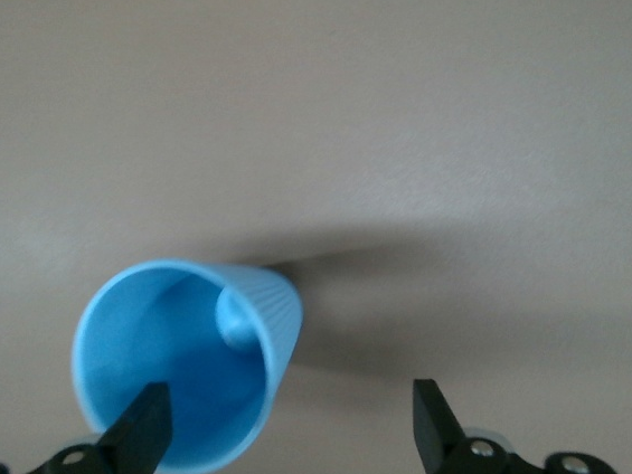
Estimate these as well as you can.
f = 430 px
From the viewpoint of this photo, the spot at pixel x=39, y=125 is 12 inches away.
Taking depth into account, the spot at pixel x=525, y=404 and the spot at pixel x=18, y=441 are 13 inches apart.
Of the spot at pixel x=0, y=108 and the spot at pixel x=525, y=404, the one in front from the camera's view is the spot at pixel x=525, y=404.
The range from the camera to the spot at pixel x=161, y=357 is 9 inches.
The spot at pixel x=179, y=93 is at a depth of 11 inches.
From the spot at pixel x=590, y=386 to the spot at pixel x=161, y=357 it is 9 inches.
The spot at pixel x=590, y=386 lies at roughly 9 inches from the camera.
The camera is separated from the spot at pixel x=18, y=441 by 12 inches.
